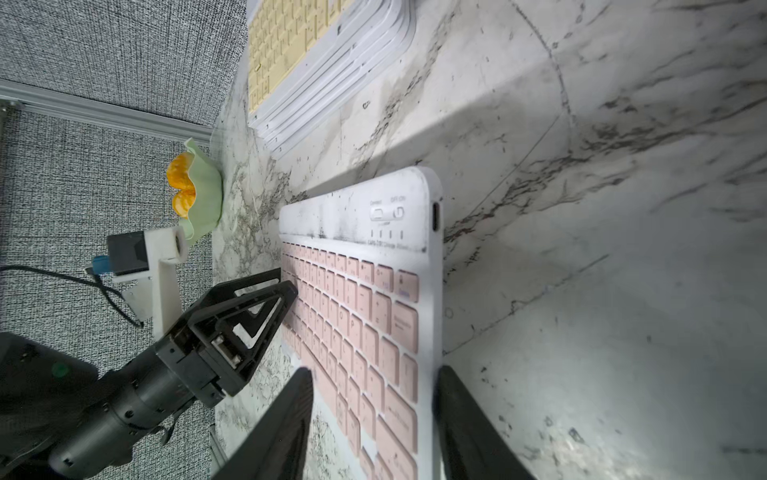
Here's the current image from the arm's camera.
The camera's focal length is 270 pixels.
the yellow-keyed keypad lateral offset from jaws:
left by 7.6 cm
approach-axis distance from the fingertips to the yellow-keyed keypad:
22.0 cm
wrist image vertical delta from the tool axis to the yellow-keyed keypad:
up by 13.4 cm
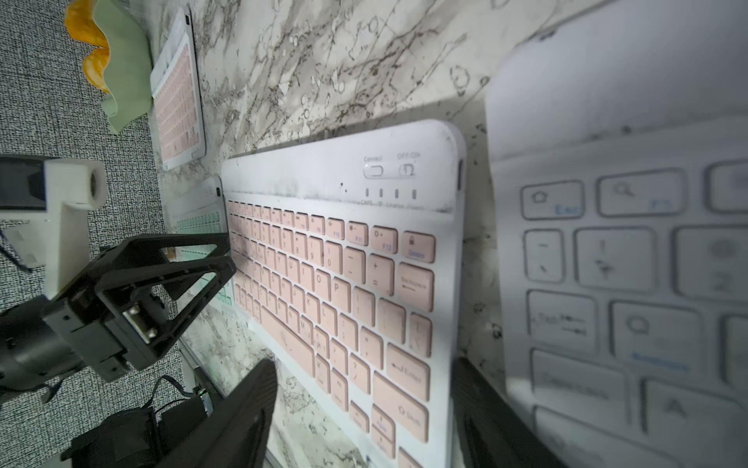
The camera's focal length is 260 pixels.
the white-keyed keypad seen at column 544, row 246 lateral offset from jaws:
right by 5.3 cm
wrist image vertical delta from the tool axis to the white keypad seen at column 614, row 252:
up by 5.3 cm
